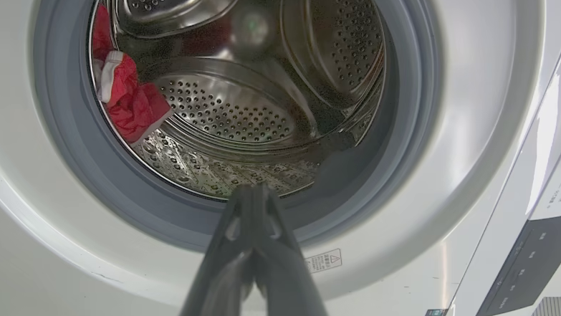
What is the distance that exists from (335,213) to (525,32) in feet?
0.707

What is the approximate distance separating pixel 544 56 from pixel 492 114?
56 mm

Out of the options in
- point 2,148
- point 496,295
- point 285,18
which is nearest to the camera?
point 2,148

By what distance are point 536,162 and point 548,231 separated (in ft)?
0.330

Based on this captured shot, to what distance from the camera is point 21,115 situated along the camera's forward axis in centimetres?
31.0

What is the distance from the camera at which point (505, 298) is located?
0.416m

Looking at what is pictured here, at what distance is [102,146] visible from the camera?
14.31 inches

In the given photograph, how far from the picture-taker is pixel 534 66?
278mm

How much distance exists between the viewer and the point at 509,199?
0.338m

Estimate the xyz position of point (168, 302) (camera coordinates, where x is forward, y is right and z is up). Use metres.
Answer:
(0.404, -0.134, -0.172)

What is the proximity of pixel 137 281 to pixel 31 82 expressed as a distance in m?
0.242

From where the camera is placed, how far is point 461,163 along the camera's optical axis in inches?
13.11

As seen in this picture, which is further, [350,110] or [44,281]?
[350,110]

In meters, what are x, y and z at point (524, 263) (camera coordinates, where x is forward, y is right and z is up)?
(0.388, 0.265, -0.115)

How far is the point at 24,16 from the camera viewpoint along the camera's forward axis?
0.887 ft

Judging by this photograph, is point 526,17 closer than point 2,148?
Yes

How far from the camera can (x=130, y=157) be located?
1.344 ft

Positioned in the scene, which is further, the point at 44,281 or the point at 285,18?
the point at 285,18

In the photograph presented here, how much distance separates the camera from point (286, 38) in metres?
0.650

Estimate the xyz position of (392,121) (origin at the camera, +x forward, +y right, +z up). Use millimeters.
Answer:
(318, 98, 32)

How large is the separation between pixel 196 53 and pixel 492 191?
53.5 centimetres

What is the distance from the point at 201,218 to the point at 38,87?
0.206 meters

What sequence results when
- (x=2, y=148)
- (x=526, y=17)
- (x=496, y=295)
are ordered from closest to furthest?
(x=526, y=17) < (x=2, y=148) < (x=496, y=295)
